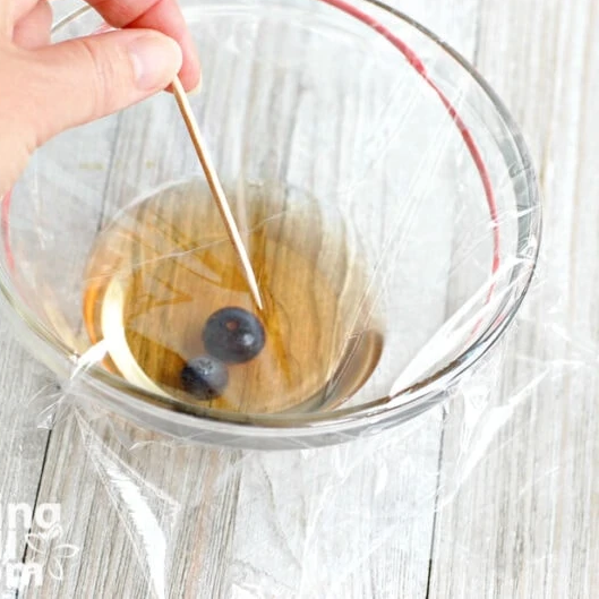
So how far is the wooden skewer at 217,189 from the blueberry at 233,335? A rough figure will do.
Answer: 4 centimetres
